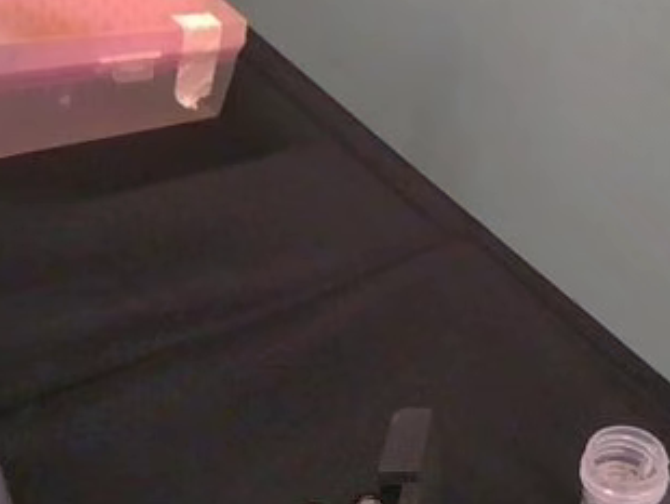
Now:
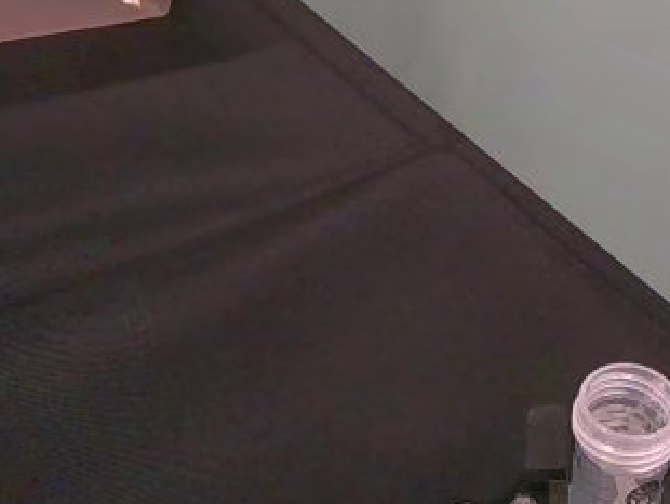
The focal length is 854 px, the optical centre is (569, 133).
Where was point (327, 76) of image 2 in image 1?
[359, 170]
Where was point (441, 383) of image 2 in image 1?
[460, 453]
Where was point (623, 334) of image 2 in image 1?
[627, 408]
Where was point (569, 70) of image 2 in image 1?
[581, 156]
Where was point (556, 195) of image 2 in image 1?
[569, 276]
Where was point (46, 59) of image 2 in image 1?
[116, 158]
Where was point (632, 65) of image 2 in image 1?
[641, 152]
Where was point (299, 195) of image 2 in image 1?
[334, 280]
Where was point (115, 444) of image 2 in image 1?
[177, 501]
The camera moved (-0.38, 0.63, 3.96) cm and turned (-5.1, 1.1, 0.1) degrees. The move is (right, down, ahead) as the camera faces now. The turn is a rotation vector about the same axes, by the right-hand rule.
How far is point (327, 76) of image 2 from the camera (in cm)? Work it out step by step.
Match in image 1: (359, 170)
Lens distortion: small
With the camera's turn undone = (359, 170) rotated by (5.1, -1.1, -0.1) degrees = (341, 94)
Parallax in y = 94 − 76 = 18 px
Pixels from centre = 94 − 133 = -39 px
Depth = (focal length × move down − pixels from centre × move ahead) ÷ parallax = (854 × 0.63 − (-39) × 3.96) ÷ 18 = (538.02 − (-154.44)) ÷ 18 = 692.46 ÷ 18 = 38.5 cm
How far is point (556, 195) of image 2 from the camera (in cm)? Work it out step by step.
Match in image 1: (569, 276)
Lens distortion: small
With the camera's turn undone = (569, 276) rotated by (5.1, -1.1, -0.1) degrees = (553, 199)
Parallax in y = 199 − 195 = 4 px, too small to triangulate
Depth by eye ≈ 84.6 cm
